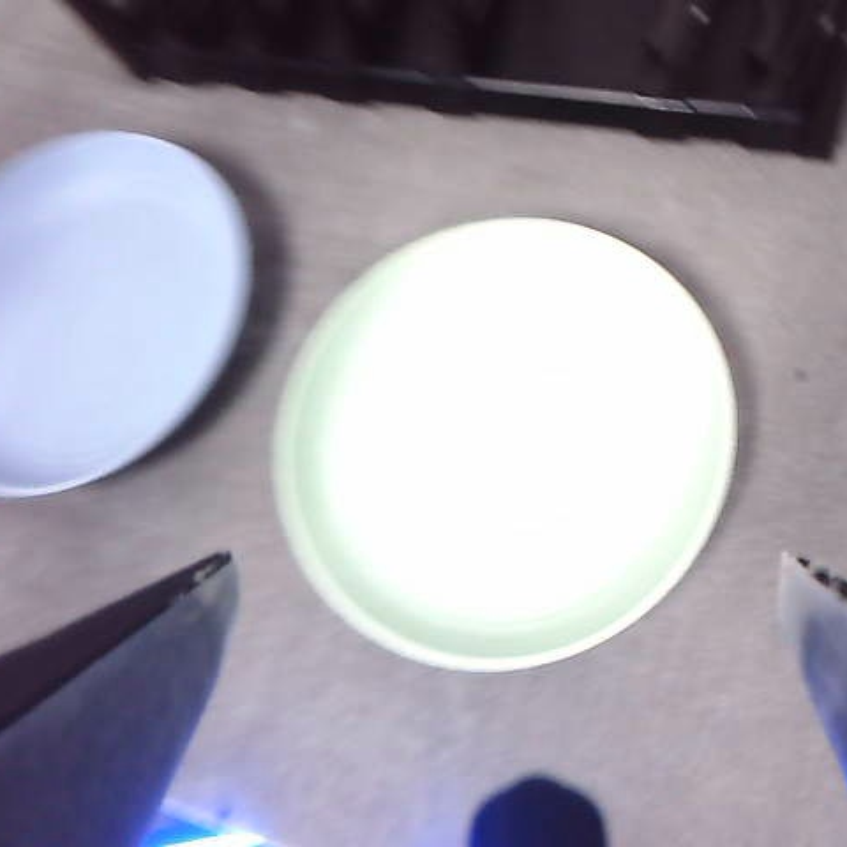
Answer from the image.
(1) Ignore everything else; how wide is the green plate at [505, 443]? Round it. Use a full sentence.
Solution: To fit around the green plate at [505, 443], the fingers should spread 0.21 meters.
(2) The blue plate at [82, 311] or the green plate at [505, 443], which one's closer? Use a full sentence.
Solution: Of the green plate at [505, 443] and the blue plate at [82, 311], the lower depth value goes to the green plate.
(3) How much is the distance from the green plate at [505, 443] to the blue plate at [82, 311]? Round it. Use a full sentence.
Solution: The estimated distance from the blue plate at [82, 311] to the green plate at [505, 443] is 0.25 meters.
